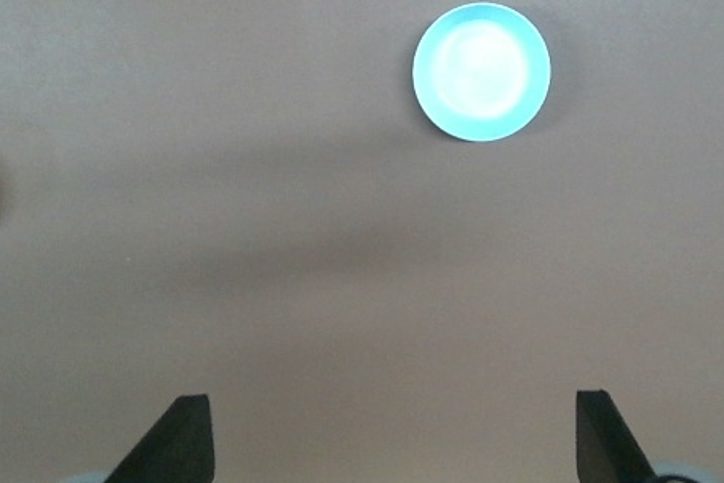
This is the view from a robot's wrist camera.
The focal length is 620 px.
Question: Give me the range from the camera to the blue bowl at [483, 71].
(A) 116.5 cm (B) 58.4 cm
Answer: B

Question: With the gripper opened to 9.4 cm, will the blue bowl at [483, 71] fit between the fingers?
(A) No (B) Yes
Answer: A

